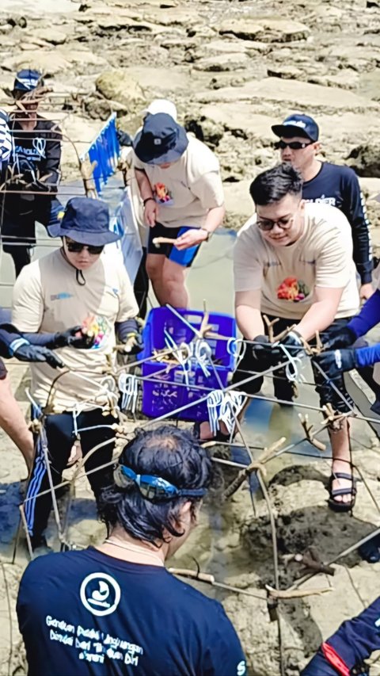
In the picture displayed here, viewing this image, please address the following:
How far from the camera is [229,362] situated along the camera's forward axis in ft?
16.3

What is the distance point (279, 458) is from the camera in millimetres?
4621

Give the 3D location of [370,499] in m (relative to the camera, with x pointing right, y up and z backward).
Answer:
(0.90, -0.80, -4.07)

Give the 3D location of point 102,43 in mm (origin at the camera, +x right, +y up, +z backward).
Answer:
(-1616, 5425, -15078)

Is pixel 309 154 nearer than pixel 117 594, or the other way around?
pixel 117 594

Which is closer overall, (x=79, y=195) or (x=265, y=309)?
(x=265, y=309)

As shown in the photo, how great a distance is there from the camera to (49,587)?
2.03m

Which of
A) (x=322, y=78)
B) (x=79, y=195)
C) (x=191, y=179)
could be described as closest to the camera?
(x=191, y=179)

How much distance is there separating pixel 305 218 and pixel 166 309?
1501 millimetres

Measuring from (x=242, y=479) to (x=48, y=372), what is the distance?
3.56ft

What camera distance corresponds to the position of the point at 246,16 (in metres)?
16.5

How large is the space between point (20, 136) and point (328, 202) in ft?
7.22

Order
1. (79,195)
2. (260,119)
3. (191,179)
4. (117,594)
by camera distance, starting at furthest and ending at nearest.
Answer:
1. (260,119)
2. (79,195)
3. (191,179)
4. (117,594)

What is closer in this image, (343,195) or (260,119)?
(343,195)

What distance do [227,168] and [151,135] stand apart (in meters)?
3.88

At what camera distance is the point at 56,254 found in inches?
145

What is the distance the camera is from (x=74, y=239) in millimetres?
3531

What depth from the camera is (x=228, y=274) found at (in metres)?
6.75

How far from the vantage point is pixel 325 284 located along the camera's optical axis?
3848 millimetres

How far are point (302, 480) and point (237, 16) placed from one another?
47.4 feet

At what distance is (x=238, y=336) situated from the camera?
5508mm

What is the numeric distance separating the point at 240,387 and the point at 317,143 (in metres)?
1.33

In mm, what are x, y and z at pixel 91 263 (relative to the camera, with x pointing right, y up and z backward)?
(-441, 333, -3650)
